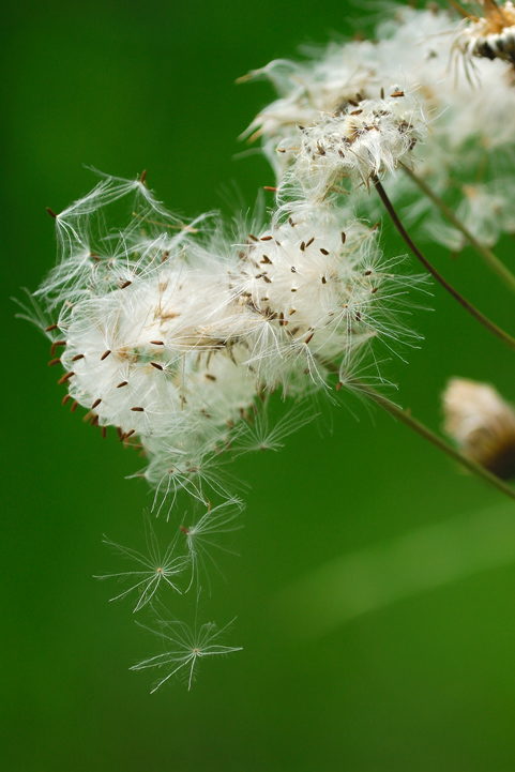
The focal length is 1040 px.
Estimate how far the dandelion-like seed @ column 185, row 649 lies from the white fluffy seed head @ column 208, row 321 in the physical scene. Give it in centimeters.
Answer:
approx. 4.2 centimeters
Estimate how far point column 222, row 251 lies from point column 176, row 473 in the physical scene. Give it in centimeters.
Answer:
approx. 2.9 centimeters
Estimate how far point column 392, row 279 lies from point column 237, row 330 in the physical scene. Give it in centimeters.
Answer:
approx. 2.0 centimeters
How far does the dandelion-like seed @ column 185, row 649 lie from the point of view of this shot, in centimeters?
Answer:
approx. 13.1 centimeters
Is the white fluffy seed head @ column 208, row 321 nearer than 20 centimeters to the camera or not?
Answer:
yes
